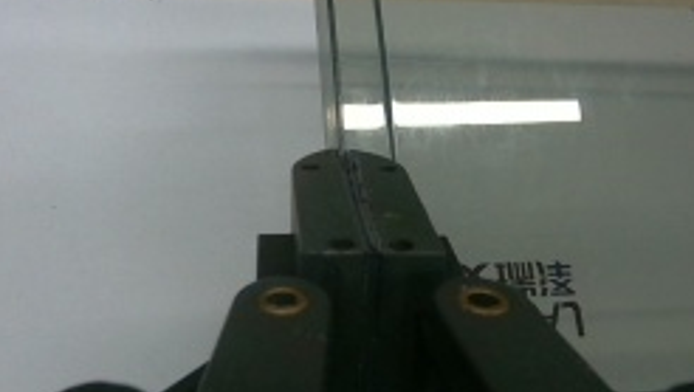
Query: Estimate how far from the lens the point at <404, 269> is.
Result: 3.1 inches.
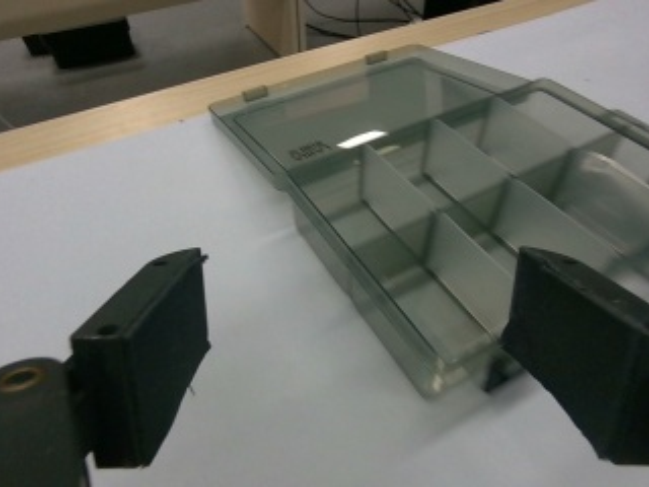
Query: Estimate how far from the lens the point at <282, 189> is.
Result: 12.4 inches.
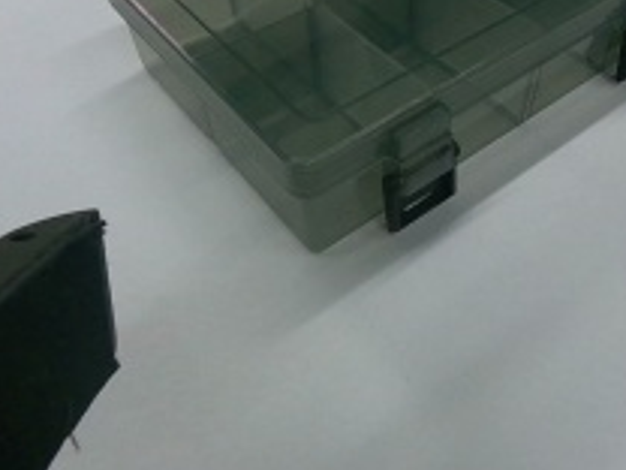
Query: Estimate how far from the lens the point at <194, 188> is.
Result: 10.1 inches.
